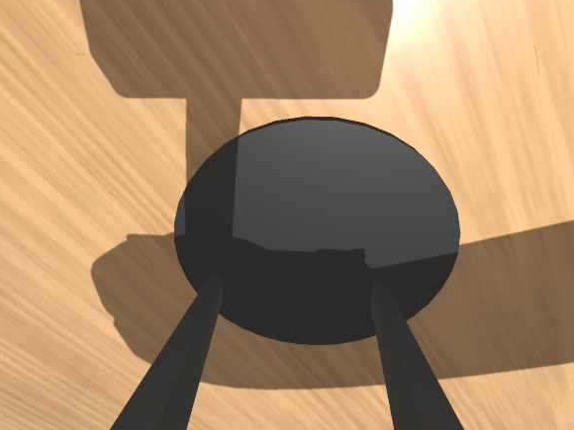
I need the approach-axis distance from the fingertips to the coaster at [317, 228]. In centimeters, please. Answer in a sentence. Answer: To be level with the coaster at [317, 228], the gripper must still advance 1.9 cm.
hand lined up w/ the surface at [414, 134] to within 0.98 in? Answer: No
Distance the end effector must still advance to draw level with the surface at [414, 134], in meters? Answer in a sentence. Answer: Projected onto the approach axis, the distance from the fingertips to the surface at [414, 134] comes to 0.022 m.
